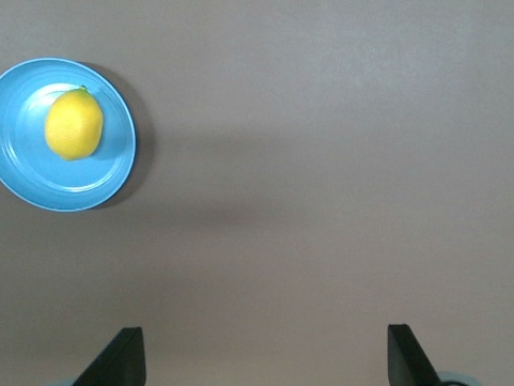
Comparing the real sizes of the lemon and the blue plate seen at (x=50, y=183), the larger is the blue plate.
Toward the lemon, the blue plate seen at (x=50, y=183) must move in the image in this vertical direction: up.
